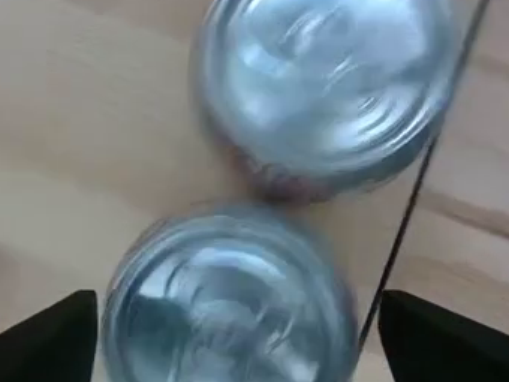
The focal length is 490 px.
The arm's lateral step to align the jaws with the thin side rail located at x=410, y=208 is 0.098 m right.
